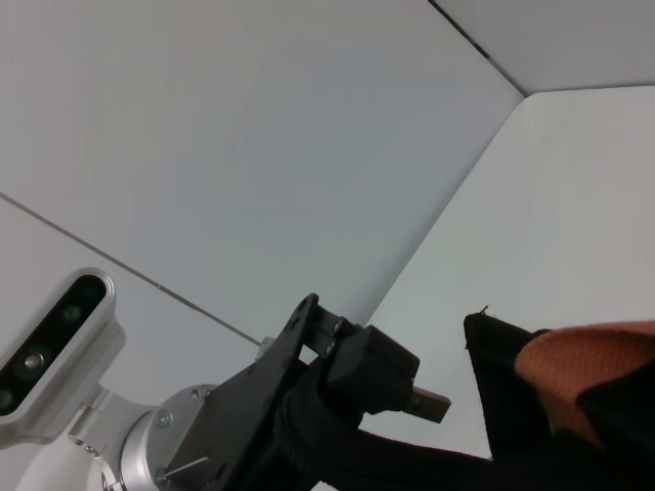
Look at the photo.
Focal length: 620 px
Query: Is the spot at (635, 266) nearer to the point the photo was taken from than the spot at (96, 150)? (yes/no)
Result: Yes.
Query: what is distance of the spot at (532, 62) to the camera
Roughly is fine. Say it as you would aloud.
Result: Six hundred eighty-three millimetres.
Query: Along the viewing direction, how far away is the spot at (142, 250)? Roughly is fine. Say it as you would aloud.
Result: Six hundred eighty millimetres.
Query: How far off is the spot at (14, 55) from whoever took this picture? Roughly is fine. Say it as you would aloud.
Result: Six hundred three millimetres.
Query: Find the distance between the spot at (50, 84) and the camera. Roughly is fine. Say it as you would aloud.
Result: Six hundred eighteen millimetres.
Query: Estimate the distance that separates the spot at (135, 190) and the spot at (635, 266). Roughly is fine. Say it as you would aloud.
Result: Four hundred eighty-five millimetres.
